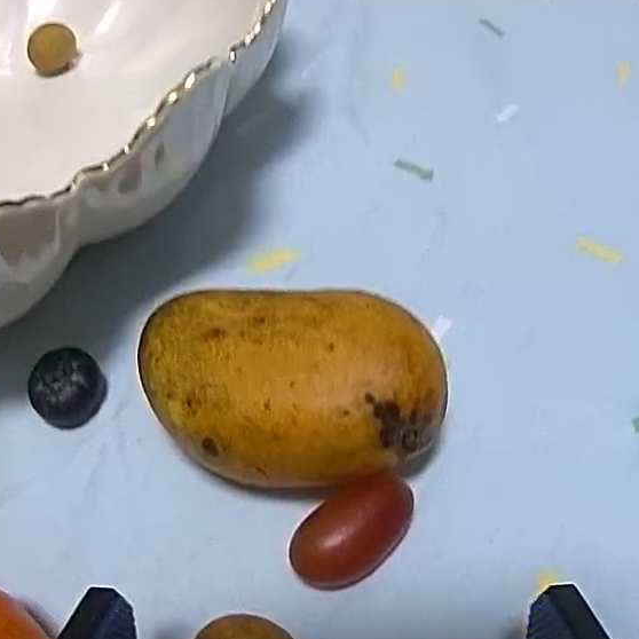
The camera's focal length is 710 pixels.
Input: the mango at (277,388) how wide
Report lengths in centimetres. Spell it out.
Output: Four centimetres
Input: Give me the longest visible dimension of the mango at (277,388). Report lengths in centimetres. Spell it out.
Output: Seven centimetres
